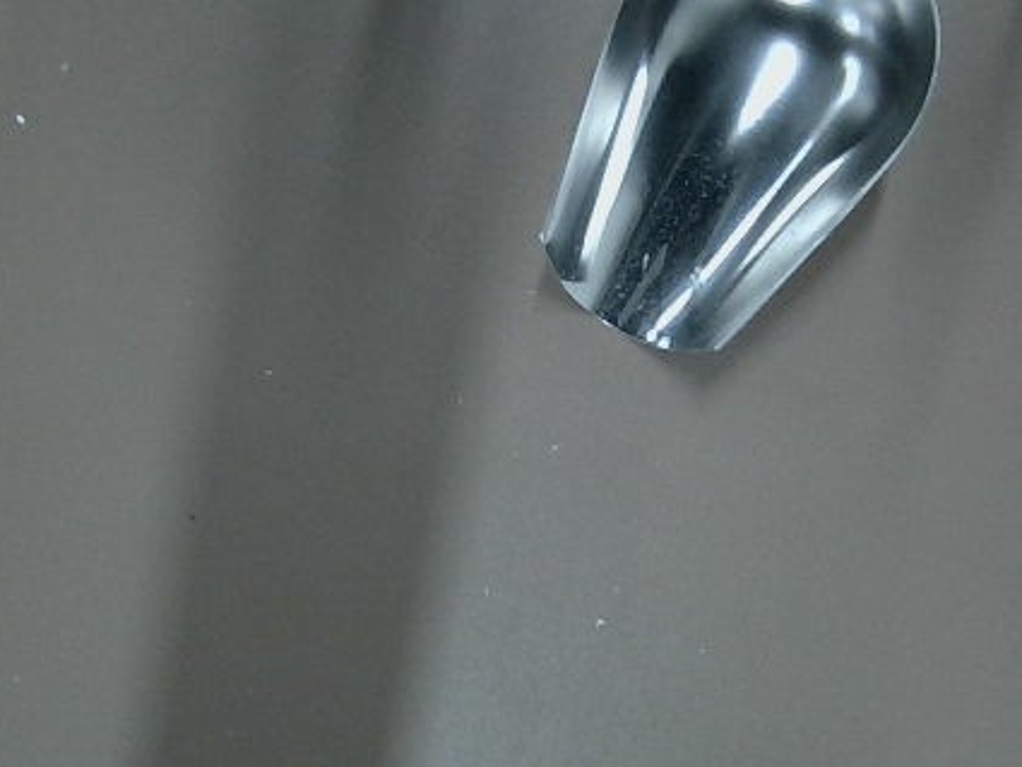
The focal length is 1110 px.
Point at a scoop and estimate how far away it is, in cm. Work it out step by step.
Pixel: (753, 116)
Opposite edges: (619, 7), (905, 139)
Span in pixels = sqrt((905 - 619)^2 + (139 - 7)^2) = 315 px
Physical span ≈ 9.8 cm
Distance from the camera = focal length * physical span / span in pixels = 1110 * 9.8 / 315 = 34.5 cm
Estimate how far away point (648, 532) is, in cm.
38.3
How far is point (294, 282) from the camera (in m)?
0.378
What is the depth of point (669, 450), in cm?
38.1
